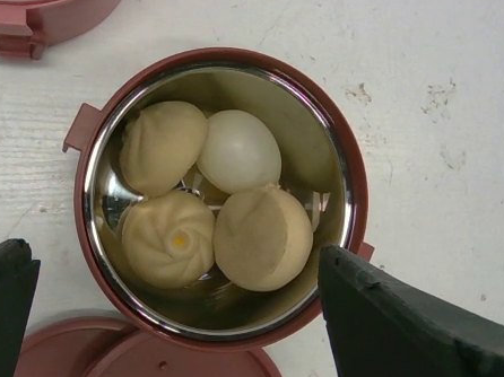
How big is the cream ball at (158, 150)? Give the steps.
Physical size ≈ 5.4 cm
Endpoints: (140, 192), (180, 102)
Size in the image = √((180 - 140)² + (192 - 102)²) = 98 px
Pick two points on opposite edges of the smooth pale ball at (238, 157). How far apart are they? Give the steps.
Physical size ≈ 4.8 cm
Endpoints: (227, 111), (246, 190)
Size in the image = √((246 - 227)² + (190 - 111)²) = 81 px
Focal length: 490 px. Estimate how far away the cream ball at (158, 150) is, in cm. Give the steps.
Depth = focal length × physical size / size in the image = 490 × 5.4 / 98 = 27.0 cm
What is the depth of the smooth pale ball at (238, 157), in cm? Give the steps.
Depth = focal length × physical size / size in the image = 490 × 4.8 / 81 = 29.0 cm
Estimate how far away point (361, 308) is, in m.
0.11
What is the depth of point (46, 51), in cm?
30.3
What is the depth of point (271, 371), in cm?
31.5
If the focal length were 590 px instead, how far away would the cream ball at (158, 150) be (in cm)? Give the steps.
Depth = focal length × physical size / size in the image = 590 × 5.4 / 98 = 32.5 cm
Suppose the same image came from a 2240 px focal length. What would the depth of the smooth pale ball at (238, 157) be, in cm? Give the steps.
Depth = focal length × physical size / size in the image = 2240 × 4.8 / 81 = 132.7 cm
